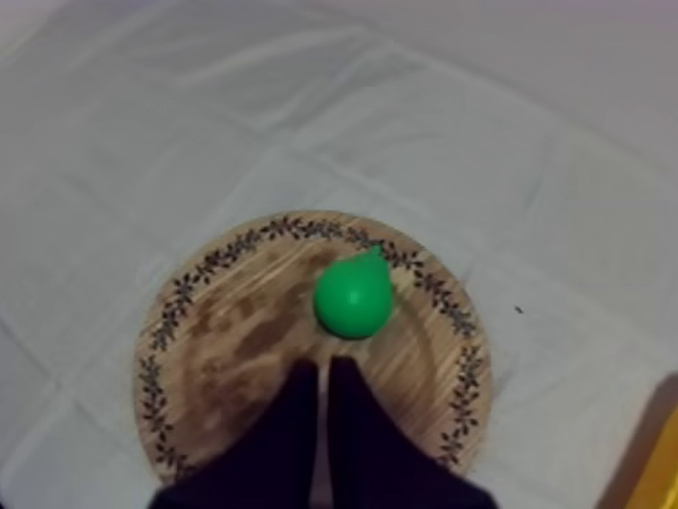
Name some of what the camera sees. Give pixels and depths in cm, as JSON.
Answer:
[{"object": "pear", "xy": [355, 297], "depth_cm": 41.0}, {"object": "board", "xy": [221, 339], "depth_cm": 45.1}]

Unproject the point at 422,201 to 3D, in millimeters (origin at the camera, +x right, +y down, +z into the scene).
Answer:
(83, -53, 514)

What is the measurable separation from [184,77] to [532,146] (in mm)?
414

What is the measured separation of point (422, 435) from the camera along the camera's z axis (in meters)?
0.407

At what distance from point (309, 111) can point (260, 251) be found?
0.179 metres

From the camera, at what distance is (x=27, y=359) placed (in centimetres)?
44.2

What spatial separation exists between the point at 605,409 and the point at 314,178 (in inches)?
14.15

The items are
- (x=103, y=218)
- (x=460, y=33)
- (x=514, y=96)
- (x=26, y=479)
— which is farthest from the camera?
(x=460, y=33)

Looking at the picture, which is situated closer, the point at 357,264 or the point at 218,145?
the point at 357,264

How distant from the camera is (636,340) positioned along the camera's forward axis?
44.5 cm

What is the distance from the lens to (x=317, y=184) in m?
0.523

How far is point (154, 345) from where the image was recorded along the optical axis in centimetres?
44.2

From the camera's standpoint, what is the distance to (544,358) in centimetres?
44.1

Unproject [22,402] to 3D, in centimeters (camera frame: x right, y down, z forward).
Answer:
(-30.3, 14.1, 42.3)

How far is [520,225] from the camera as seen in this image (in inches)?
19.73

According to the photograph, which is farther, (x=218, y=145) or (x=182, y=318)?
(x=218, y=145)

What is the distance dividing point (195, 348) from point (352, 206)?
0.658 ft

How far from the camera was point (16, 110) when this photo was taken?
58.8 centimetres
